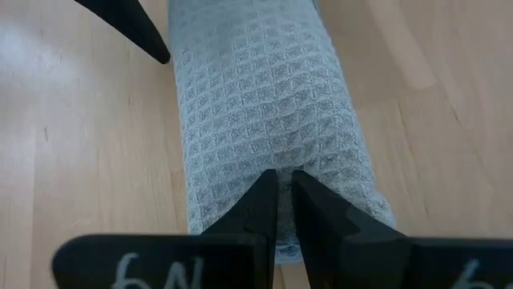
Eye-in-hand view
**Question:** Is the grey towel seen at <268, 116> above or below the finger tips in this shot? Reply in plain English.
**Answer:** The grey towel seen at <268, 116> appears above the finger tips in the shot.

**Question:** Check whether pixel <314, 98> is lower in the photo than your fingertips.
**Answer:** No.

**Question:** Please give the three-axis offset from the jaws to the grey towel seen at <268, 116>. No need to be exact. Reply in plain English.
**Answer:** Relative to the gripper's fingertips, the grey towel seen at <268, 116> is positioned 0 inches left, 1 inch up and 1 inch forward.

